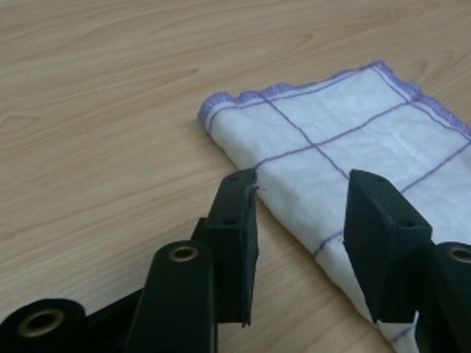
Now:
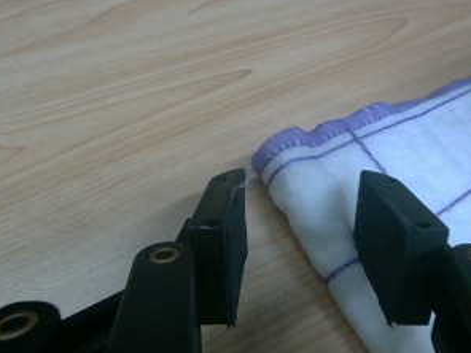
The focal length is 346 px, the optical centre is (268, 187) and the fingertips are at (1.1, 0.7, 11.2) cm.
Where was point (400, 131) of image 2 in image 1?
[297, 99]
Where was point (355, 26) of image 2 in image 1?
[274, 40]
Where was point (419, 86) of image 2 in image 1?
[317, 76]
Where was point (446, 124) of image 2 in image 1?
[331, 96]
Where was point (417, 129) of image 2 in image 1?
[310, 99]
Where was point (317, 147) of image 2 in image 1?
[240, 103]
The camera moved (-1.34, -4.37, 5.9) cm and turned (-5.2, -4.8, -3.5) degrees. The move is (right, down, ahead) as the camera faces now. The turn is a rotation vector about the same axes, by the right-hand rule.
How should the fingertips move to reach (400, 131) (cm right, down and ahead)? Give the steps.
Same point in image 1: (297, 99)
Lens distortion: small
Corrected for the turn = (297, 99) rotated by (5.2, 4.8, 3.5) degrees = (334, 66)
Parallax in x = 334 - 400 = -66 px
Pixels from centre = 334 - 268 = 66 px
Depth = (focal length * move right - pixels from centre * move ahead) / parallax = (346 * (-1.34) - 66 * 5.9) / (-66) = (-463.64 - 389.4) / (-66) = -853.04 / (-66) = 12.9 cm
Right of the camera = (x - centre x) * depth / focal length = (400 - 268) * 12.9 / 346 = 4.9 cm
Down from the camera = (y - centre y) * depth / focal length = (131 - 187) * 12.9 / 346 = -2.1 cm
From the fingertips = (right, down, depth) - fingertips = (4.9, -2.1, 12.9) - (1.1, 0.7, 11.2) = (3.8, -2.8, 1.7) cm
Would closing now pinch that exact spot? no
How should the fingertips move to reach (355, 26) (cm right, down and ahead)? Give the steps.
Same point in image 1: (274, 40)
Lens distortion: small
Corrected for the turn = (274, 40) rotated by (5.2, 4.8, 3.5) degrees = (314, 2)
Parallax in x = 314 - 355 = -41 px
Pixels from centre = 314 - 268 = 46 px
Depth = (focal length * move right - pixels from centre * move ahead) / parallax = (346 * (-1.34) - 46 * 5.9) / (-41) = (-463.64 - 271.4) / (-41) = -735.04 / (-41) = 17.9 cm
Right of the camera = (x - centre x) * depth / focal length = (355 - 268) * 17.9 / 346 = 4.5 cm
Down from the camera = (y - centre y) * depth / focal length = (26 - 187) * 17.9 / 346 = -8.3 cm
From the fingertips = (right, down, depth) - fingertips = (4.5, -8.3, 17.9) - (1.1, 0.7, 11.2) = (3.4, -9.0, 6.7) cm
Would closing now pinch that exact spot? no
